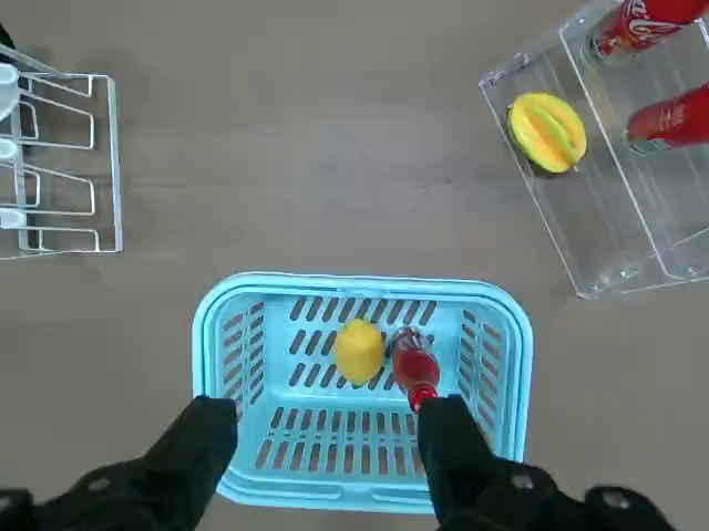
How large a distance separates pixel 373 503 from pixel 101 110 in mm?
583

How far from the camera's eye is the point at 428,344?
0.562 meters

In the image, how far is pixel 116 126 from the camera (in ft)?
1.841

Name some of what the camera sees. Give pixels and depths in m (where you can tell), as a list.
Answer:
- blue basket (355, 287): 0.398 m
- small yellow fruit (359, 351): 0.527 m
- clear rack (598, 221)
- red drink bottle (414, 368): 0.447 m
- flattened yellow fruit (546, 129): 0.489 m

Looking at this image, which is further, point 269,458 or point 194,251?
point 194,251

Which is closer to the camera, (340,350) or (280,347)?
(340,350)

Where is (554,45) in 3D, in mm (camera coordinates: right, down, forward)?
(244, -279, 526)

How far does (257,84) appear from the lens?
21.64 inches

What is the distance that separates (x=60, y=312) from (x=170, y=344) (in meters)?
0.160

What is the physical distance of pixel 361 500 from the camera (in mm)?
423

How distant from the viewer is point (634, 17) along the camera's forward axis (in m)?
0.367

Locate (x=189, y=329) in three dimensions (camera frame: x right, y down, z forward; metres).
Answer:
(-0.233, 0.082, 0.592)

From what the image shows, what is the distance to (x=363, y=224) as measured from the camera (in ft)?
1.863

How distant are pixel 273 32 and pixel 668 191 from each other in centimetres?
54.9

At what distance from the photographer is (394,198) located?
563 millimetres

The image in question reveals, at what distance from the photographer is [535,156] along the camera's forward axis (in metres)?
0.506

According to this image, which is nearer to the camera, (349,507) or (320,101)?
(349,507)

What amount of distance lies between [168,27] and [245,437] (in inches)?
20.48
